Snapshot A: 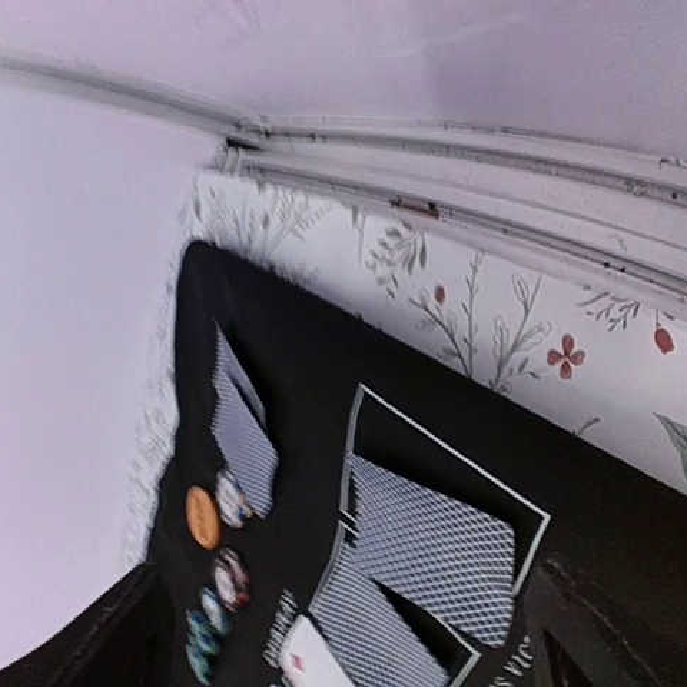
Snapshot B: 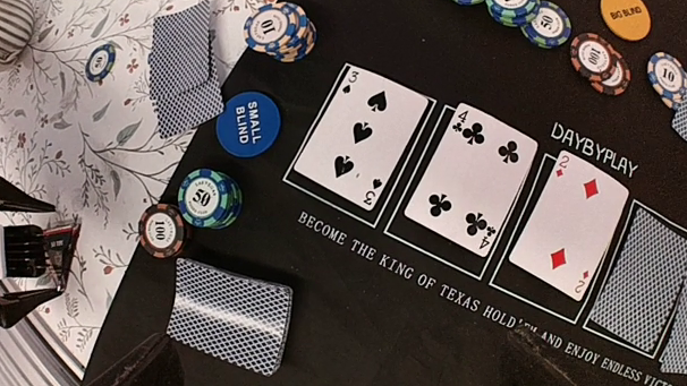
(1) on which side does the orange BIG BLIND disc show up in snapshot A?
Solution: left
